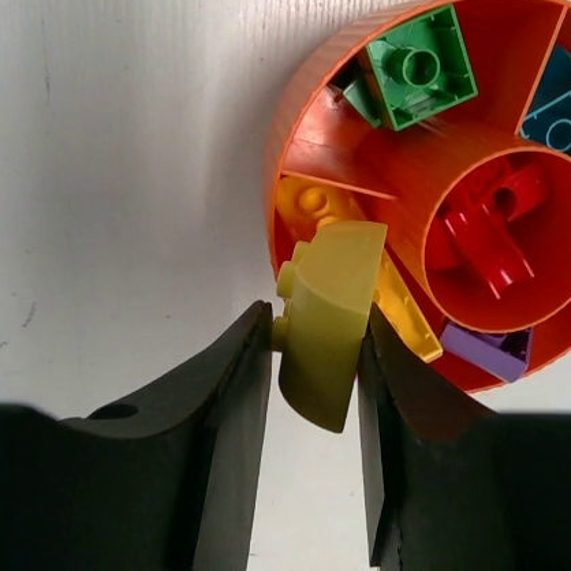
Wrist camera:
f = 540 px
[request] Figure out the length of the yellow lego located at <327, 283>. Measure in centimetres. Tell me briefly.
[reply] 5.4 centimetres or so.
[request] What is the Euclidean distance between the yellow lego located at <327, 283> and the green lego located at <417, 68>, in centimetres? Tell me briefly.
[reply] approx 9.2 centimetres
